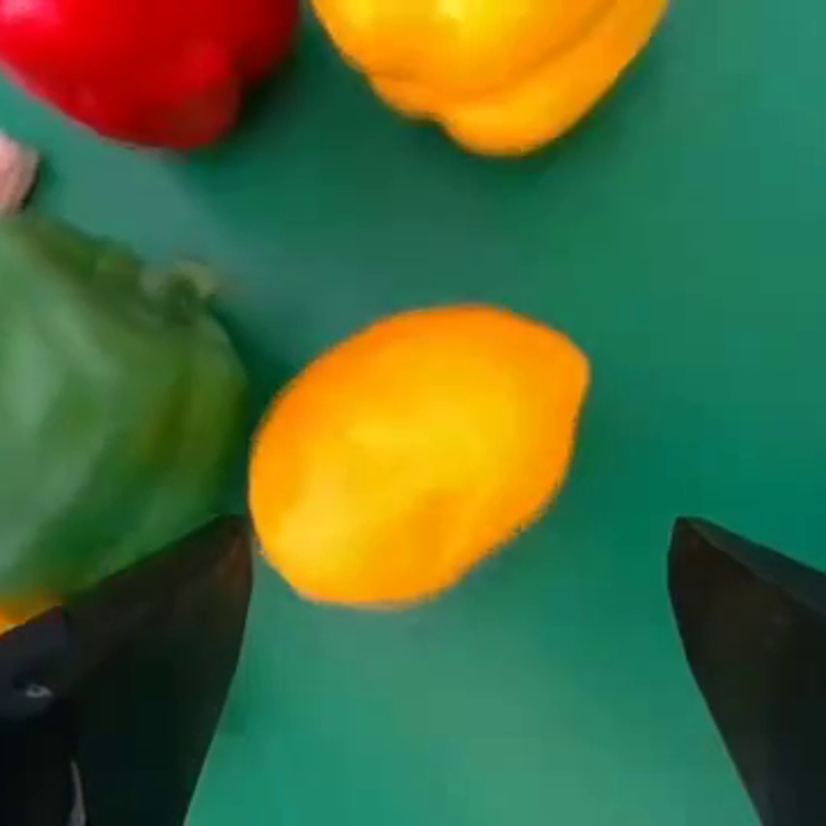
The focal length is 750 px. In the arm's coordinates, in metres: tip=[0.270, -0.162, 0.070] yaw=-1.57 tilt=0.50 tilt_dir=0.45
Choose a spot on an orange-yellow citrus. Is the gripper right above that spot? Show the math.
Orange-yellow citrus: pixel (416, 450)
Where the gripper would land: (491, 537)
Error right in the image ≈ -0.012 m
Error up in the image ≈ 0.016 m
Image right, in the arm's axes = (cos(yaw), sin(yaw)) = (cos(-1.57), sin(-1.57)) = (0.001, -1.000)
Image up, in the arm's axes = (-sin(yaw), cos(yaw)) = (1.000, 0.001)
Move = error right × image right + error up × image up = -0.012 × (0.001, -1.000) + 0.016 × (1.000, 0.001) = (0.016, 0.012) m
New position = tip + move = (0.270, -0.162) + (0.016, 0.012) = (0.286, -0.150) m
Distance to move = √(0.016² + 0.012²) = 0.02000 m
Lined up (within 0.02 m)? 0.02000 ≥ 0.02, so no
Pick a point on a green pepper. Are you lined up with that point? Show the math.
Green pepper: pixel (37, 400)
Where the gripper would land: (491, 537)
Error right in the image ≈ -0.085 m
Error up in the image ≈ 0.027 m
Image right, in the arm's axes = (cos(yaw), sin(yaw)) = (cos(-1.57), sin(-1.57)) = (0.001, -1.000)
Image up, in the arm's axes = (-sin(yaw), cos(yaw)) = (1.000, 0.001)
Move = error right × image right + error up × image up = -0.085 × (0.001, -1.000) + 0.027 × (1.000, 0.001) = (0.027, 0.085) m
New position = tip + move = (0.270, -0.162) + (0.027, 0.085) = (0.297, -0.077) m
Distance to move = √(0.027² + 0.085²) = 0.089 m
Lined up (within 0.02 m)? 0.089 ≥ 0.02, so no
